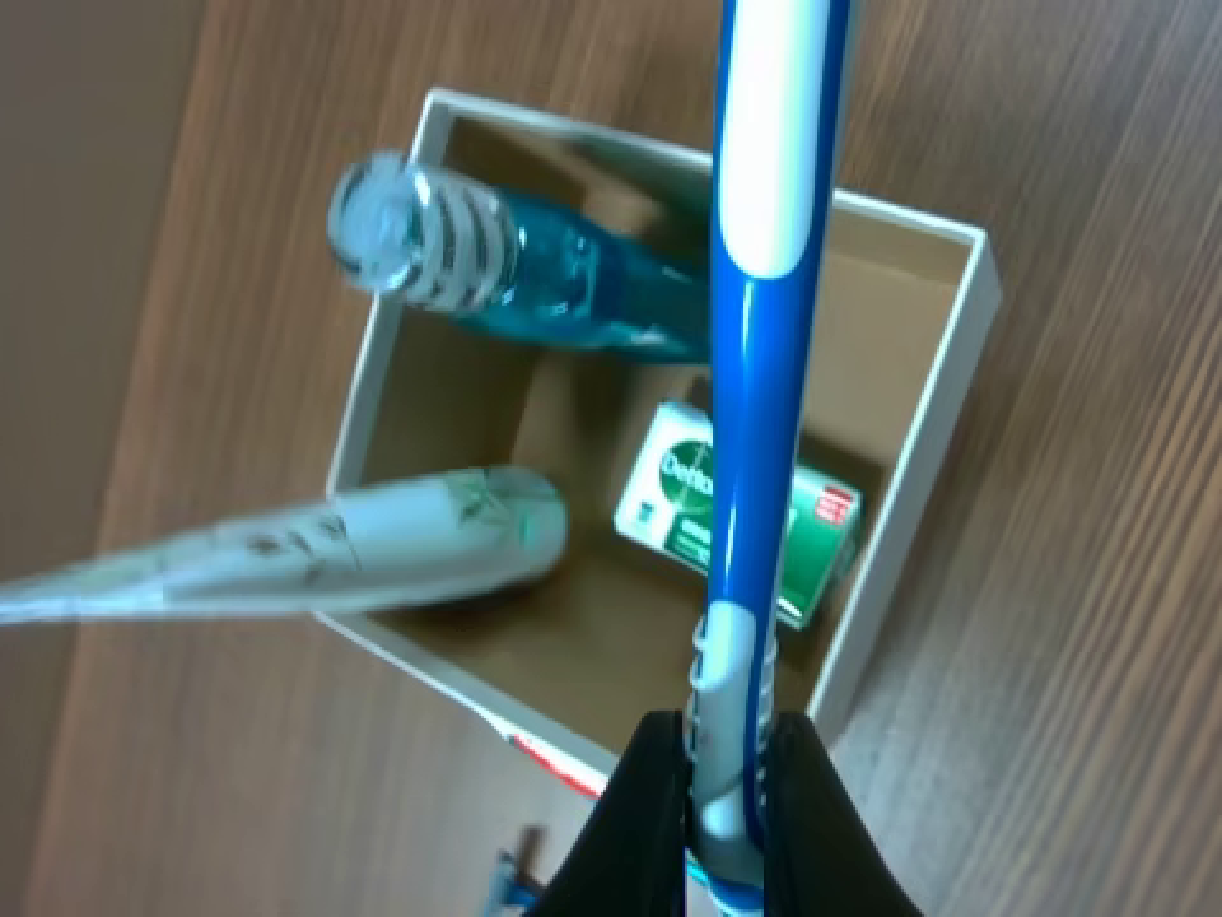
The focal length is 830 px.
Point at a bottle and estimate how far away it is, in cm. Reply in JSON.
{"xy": [487, 255], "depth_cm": 19.9}
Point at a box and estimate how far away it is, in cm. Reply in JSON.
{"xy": [561, 653], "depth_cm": 32.6}
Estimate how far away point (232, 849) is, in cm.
46.3
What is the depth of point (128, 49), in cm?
42.1
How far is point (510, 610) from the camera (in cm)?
34.1
